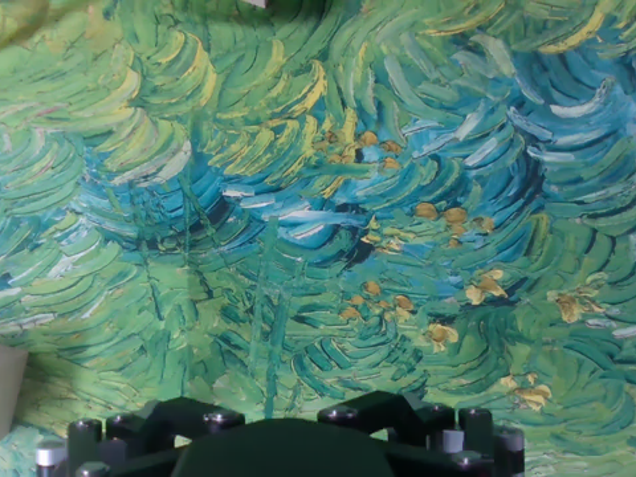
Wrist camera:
What depth does the camera see the point at 256,300 at?
Answer:
Somewhere near 16.4 inches.
The point at 521,256 — depth?
Answer:
It's roughly 16.9 inches from the lens.
what is distance of the point at 587,213 to the camera
Answer:
Estimated at 17.0 inches.
Need depth of the point at 65,123 from the camera.
Answer:
Close to 16.0 inches.
Find the distance between the point at 65,123 and the point at 626,415.
Answer:
Estimated: 17.4 inches.
From this vantage point, how far off is the point at 626,415?
Answer:
The point at 626,415 sits about 17.1 inches away.
Work out how far the point at 54,167 is from the camera's viewpoint.
Answer:
Somewhere near 16.0 inches.
the camera and the point at 15,367 more than 7 inches apart? Return a boolean.
Answer:
True
